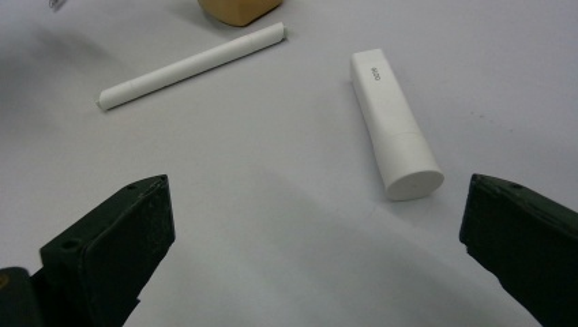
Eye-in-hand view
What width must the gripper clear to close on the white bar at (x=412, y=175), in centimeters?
2.1 cm

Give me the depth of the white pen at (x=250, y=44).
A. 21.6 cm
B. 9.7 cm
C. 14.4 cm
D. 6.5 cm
A. 21.6 cm

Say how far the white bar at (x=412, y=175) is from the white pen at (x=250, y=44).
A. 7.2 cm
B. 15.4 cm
B. 15.4 cm

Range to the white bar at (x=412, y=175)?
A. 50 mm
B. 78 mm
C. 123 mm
C. 123 mm

